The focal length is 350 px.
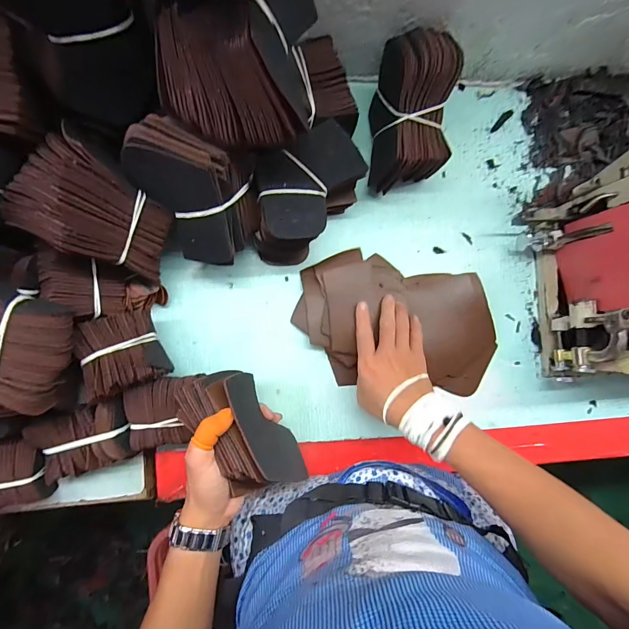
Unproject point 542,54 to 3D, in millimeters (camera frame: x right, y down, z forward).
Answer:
(293, -333, 477)

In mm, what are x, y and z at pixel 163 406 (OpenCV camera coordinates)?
(-172, 106, 391)

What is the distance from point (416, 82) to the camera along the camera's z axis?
397mm

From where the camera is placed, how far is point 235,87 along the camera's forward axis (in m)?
0.293

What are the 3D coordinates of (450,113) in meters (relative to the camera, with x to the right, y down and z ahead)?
(0.187, -0.274, 0.503)

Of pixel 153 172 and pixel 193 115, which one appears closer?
pixel 193 115

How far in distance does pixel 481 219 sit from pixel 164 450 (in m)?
0.529

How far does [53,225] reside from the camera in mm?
315

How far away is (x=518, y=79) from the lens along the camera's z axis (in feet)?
1.705

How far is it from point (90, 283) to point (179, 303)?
10.0cm

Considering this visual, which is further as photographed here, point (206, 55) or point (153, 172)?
point (153, 172)

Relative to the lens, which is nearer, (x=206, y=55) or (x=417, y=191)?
(x=206, y=55)

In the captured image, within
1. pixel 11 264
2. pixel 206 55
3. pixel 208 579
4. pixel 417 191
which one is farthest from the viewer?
pixel 417 191

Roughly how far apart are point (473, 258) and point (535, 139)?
0.198 metres

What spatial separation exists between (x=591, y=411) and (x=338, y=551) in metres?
0.449

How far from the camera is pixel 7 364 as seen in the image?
299 millimetres

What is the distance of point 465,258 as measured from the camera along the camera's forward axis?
497mm

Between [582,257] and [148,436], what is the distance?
0.574m

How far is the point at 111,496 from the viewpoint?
430 mm

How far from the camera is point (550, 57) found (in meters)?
0.481

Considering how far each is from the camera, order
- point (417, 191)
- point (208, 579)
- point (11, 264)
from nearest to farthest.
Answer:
point (208, 579) < point (11, 264) < point (417, 191)

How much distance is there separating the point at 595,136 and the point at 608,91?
2.50 inches

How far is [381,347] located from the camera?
0.417 meters
